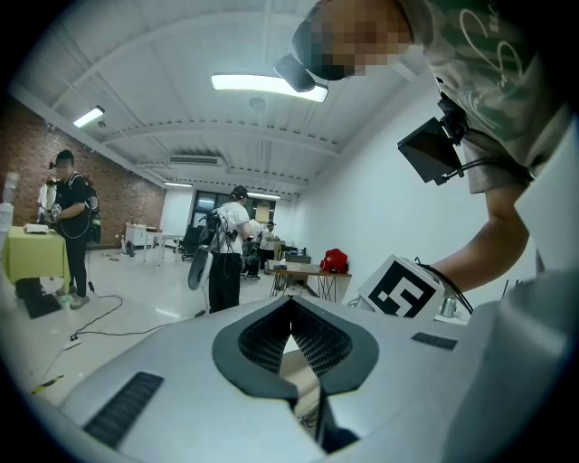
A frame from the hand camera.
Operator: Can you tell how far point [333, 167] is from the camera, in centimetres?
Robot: Approximately 256.3 centimetres.
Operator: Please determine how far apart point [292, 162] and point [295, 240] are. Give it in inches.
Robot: Around 105.1 inches, point to point.
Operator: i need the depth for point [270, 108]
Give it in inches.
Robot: Looks like 65.9 inches.
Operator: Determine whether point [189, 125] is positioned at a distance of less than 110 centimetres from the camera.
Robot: Nope
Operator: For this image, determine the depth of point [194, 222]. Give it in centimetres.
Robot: It's 444.2 centimetres away.
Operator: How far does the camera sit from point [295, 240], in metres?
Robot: It's about 4.859 metres away.
